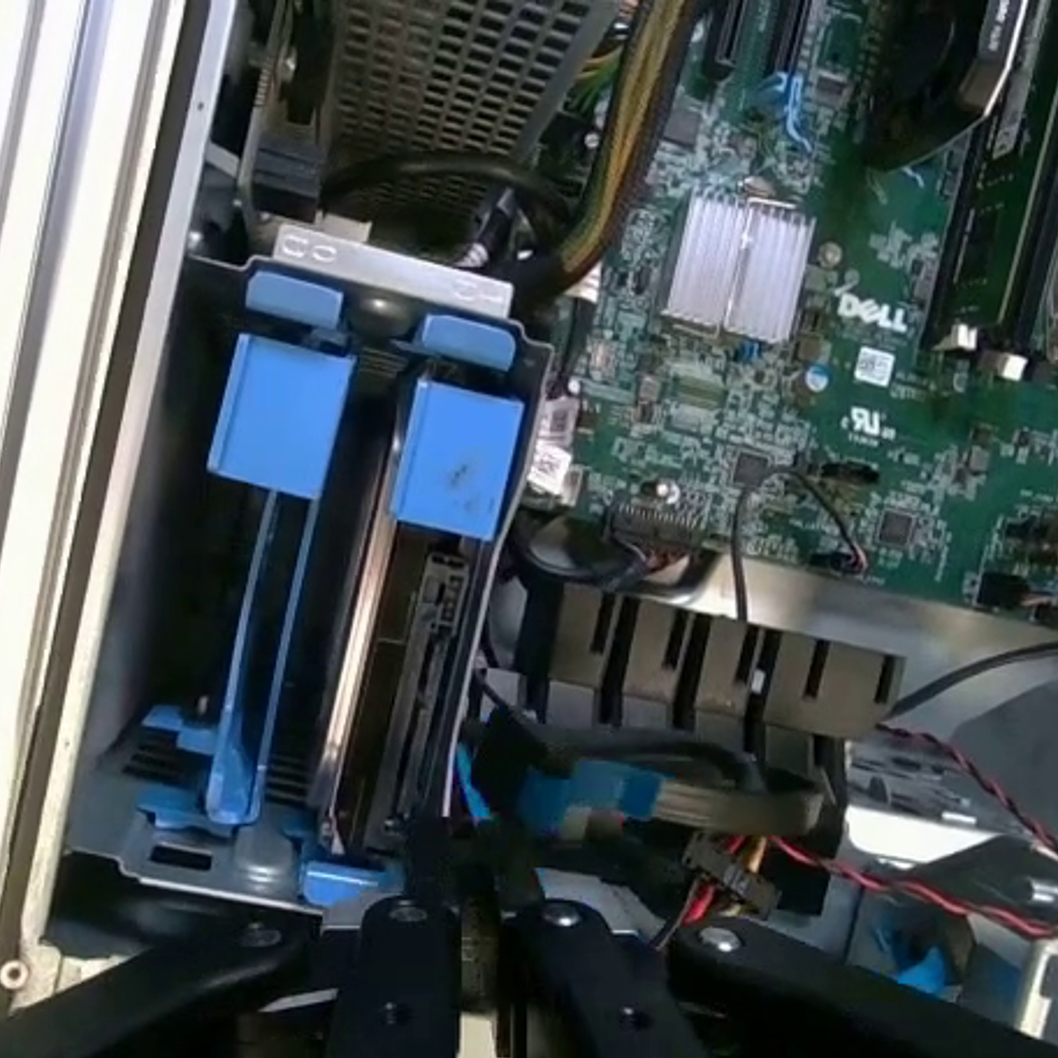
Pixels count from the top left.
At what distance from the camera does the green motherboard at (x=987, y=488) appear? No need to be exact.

33 centimeters

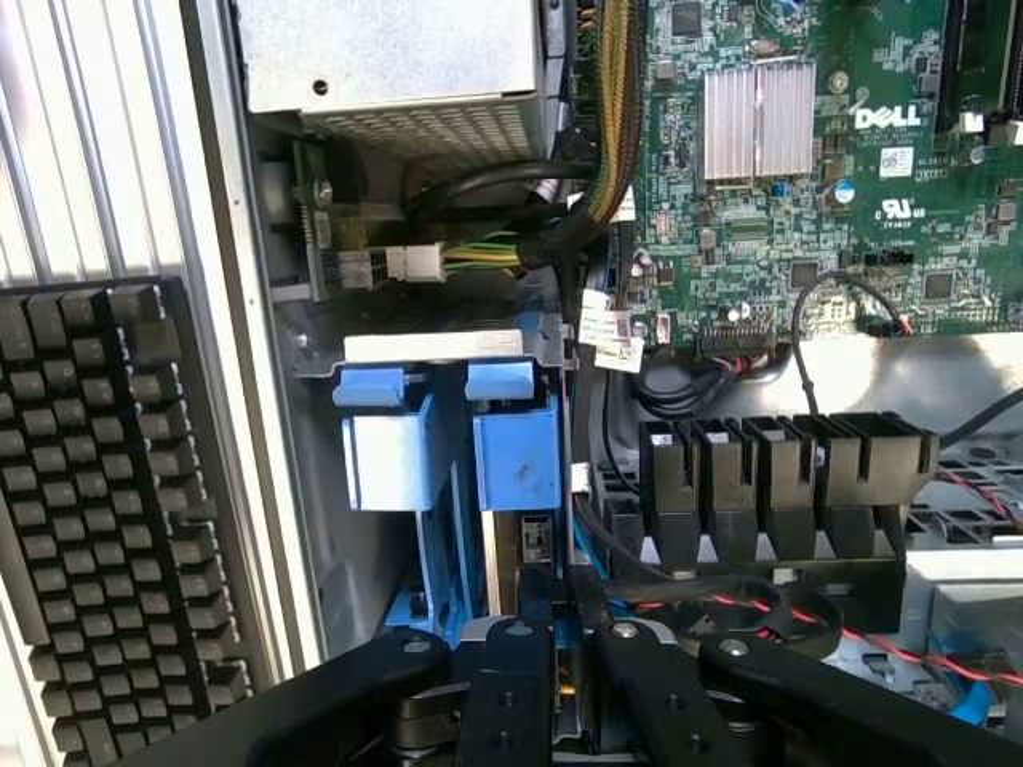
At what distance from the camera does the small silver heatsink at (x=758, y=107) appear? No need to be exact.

26 centimeters

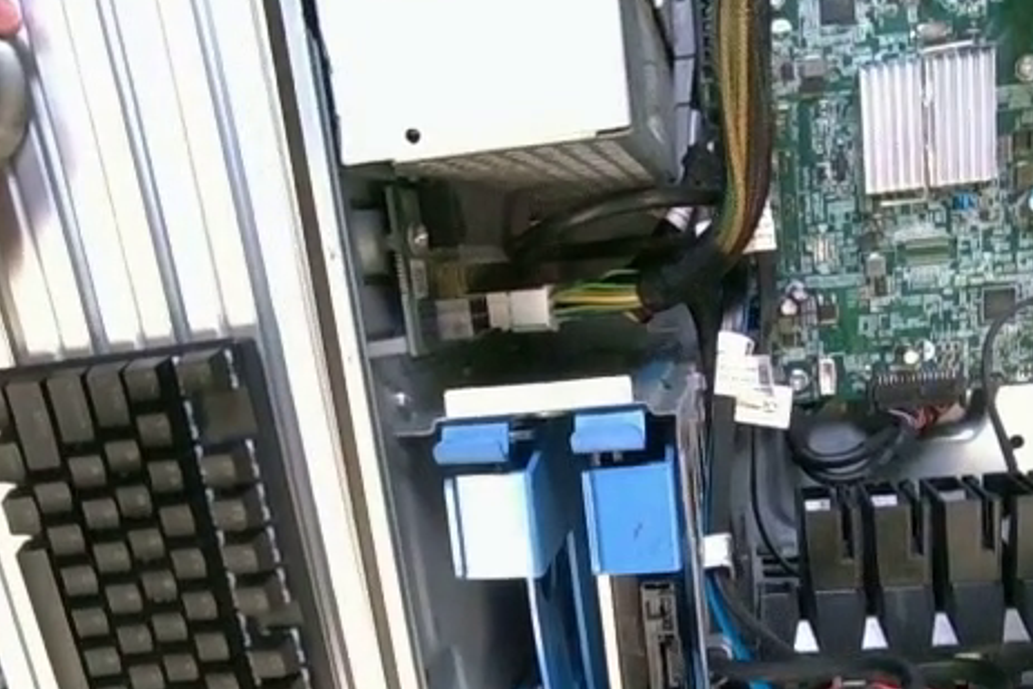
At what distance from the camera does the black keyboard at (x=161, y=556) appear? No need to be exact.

38 centimeters

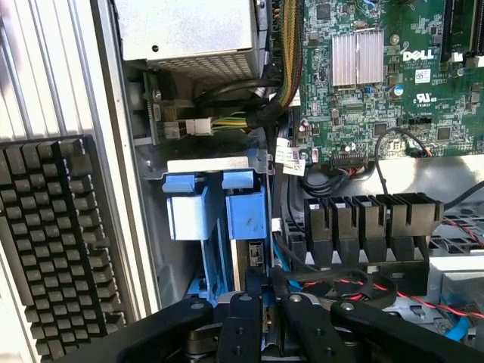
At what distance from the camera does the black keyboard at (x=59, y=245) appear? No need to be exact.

33 centimeters

